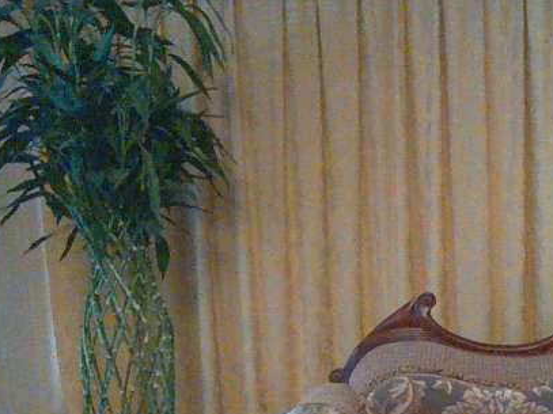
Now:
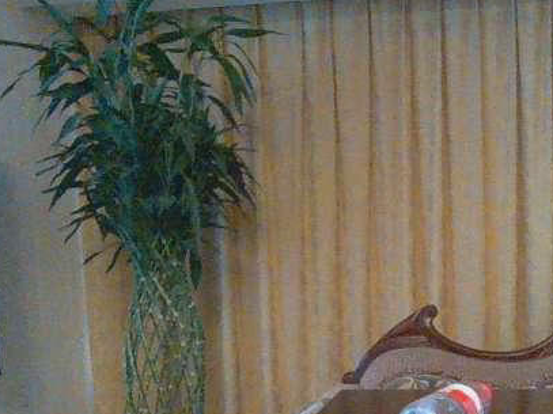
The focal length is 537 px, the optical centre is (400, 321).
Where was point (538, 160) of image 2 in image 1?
[549, 129]
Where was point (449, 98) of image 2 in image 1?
[447, 59]
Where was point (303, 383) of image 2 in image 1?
[290, 381]
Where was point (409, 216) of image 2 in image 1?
[404, 193]
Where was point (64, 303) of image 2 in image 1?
[24, 294]
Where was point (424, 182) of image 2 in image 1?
[421, 155]
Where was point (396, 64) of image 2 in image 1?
[387, 21]
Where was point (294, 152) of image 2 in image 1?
[275, 123]
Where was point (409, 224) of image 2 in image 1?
[404, 202]
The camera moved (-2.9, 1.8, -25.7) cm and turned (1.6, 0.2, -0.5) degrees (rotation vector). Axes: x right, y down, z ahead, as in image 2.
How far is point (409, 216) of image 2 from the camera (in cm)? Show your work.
In image 1: (404, 193)
Lens distortion: small
Corrected for the turn = (404, 193) rotated by (-1.6, -0.2, 0.5) degrees = (403, 209)
Parallax in y = 209 − 216 = -7 px, too small to triangulate
Depth by eye ≈ 258.3 cm
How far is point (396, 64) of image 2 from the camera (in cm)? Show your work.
In image 1: (387, 21)
Lens distortion: small
Corrected for the turn = (387, 21) rotated by (-1.6, -0.2, 0.5) degrees = (388, 40)
Parallax in y = 40 − 64 = -24 px
Pixels from centre = 40 − 321 = -281 px
Depth = (focal length × move down − pixels from centre × move ahead) ÷ parallax = (537 × 1.8 − (-281) × (-25.7)) ÷ (-24) = (966.6 − 7221.7) ÷ (-24) = -6255.1 ÷ (-24) = 260.6 cm
